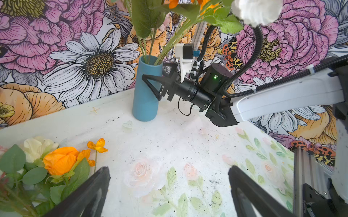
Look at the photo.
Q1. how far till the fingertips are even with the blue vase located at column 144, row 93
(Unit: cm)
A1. It's 30.6 cm.

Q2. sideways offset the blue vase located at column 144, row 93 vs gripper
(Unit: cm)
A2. 7.4 cm left to line up with the blue vase located at column 144, row 93.

